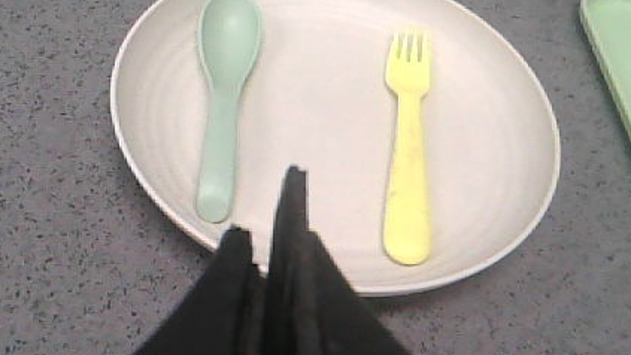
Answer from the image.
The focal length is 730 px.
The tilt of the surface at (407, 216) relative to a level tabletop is 12°.
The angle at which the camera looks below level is 51°.
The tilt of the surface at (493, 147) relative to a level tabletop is 22°.
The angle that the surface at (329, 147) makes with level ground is 1°.
